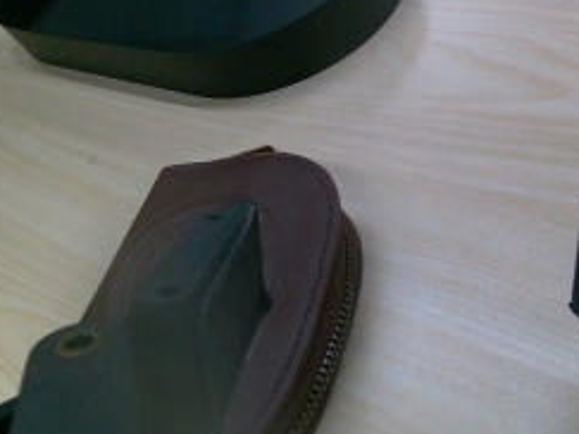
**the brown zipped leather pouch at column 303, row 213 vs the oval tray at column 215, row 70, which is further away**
The oval tray

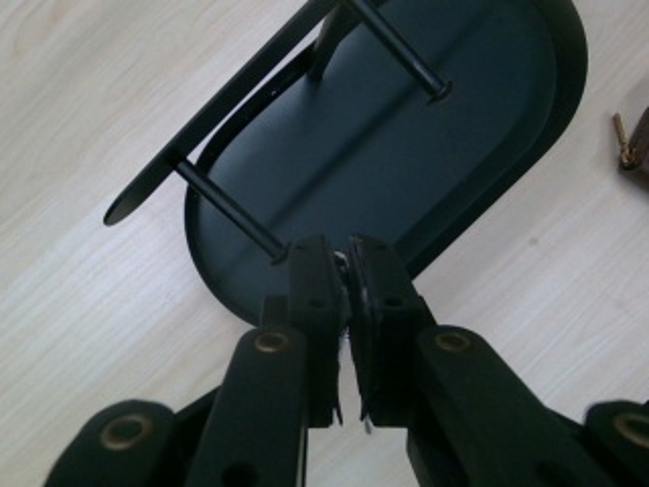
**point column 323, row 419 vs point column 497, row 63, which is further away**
Point column 497, row 63

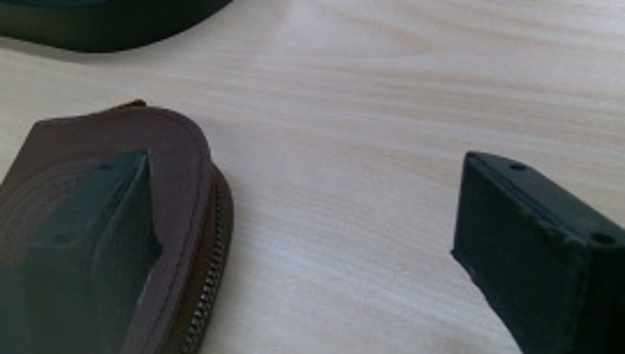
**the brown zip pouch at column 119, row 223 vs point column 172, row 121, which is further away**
Point column 172, row 121

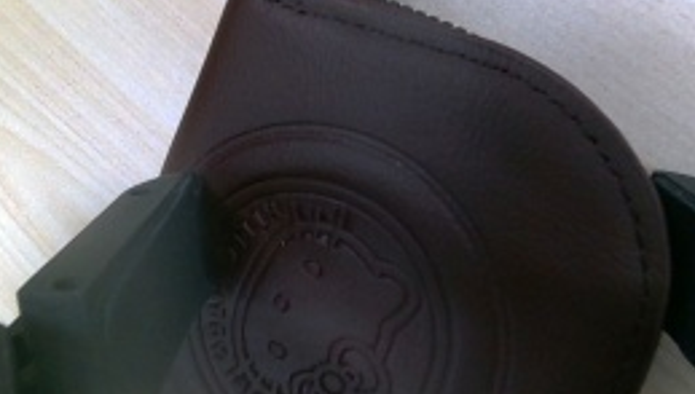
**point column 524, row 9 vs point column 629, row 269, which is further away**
Point column 524, row 9

